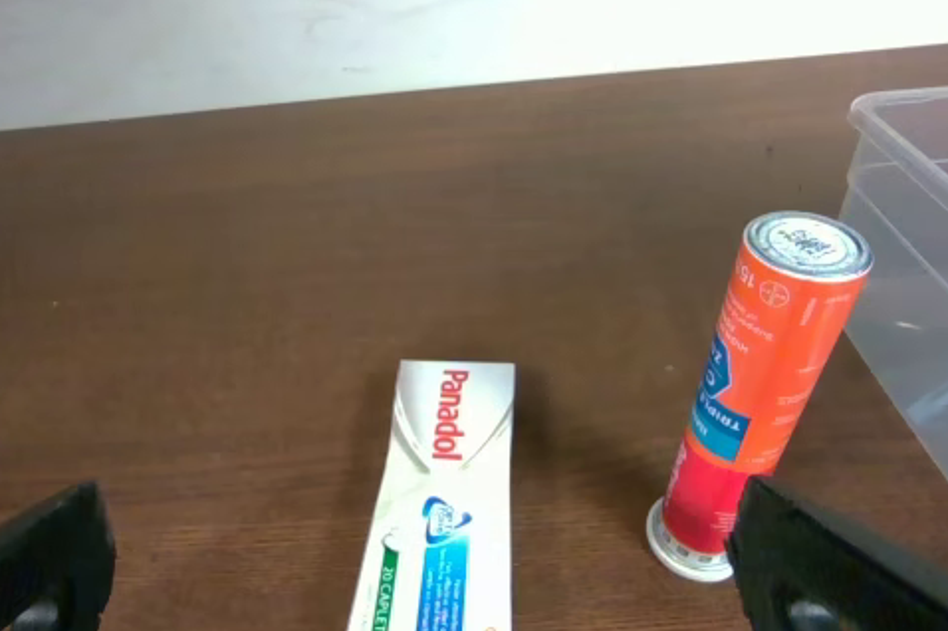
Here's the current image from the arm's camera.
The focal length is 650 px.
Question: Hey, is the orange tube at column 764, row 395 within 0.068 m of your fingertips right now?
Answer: nope

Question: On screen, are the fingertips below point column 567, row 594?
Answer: Nope.

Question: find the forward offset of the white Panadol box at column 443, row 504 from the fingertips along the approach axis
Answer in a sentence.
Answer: Along the gripper's pointing direction, the white Panadol box at column 443, row 504 lies ahead of the fingertips by 98 mm.

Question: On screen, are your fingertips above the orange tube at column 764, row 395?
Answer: Nope.

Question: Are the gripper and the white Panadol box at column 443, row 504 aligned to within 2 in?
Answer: nope

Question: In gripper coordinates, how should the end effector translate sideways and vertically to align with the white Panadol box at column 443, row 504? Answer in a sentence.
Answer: To line the gripper up with the white Panadol box at column 443, row 504 in its own frame, it should move 6 mm to the right and 96 mm down.

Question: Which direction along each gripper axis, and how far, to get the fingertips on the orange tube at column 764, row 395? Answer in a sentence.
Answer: In the tool frame, the offset from the fingertips to the orange tube at column 764, row 395 is 89 mm to the right, 28 mm down and 68 mm forward.

